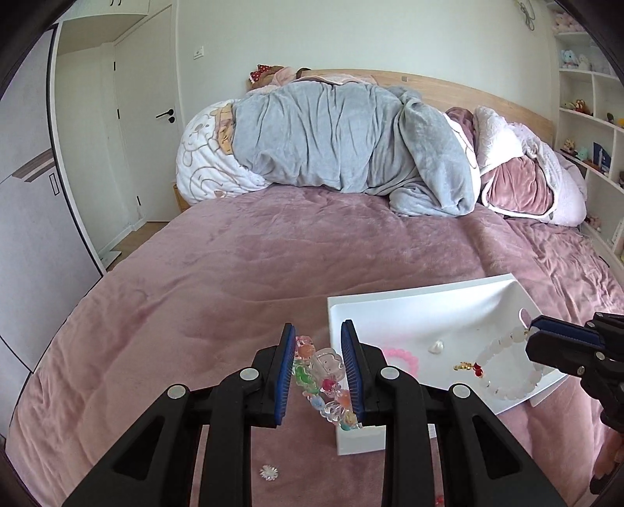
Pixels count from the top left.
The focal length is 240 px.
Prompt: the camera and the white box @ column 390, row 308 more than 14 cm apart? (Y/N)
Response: Y

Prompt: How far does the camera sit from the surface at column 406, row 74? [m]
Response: 0.870 m

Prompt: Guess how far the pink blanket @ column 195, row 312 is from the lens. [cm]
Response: 38.4 cm

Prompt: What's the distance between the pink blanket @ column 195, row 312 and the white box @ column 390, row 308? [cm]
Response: 32.3 cm

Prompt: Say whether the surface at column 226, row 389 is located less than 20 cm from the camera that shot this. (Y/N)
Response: Y

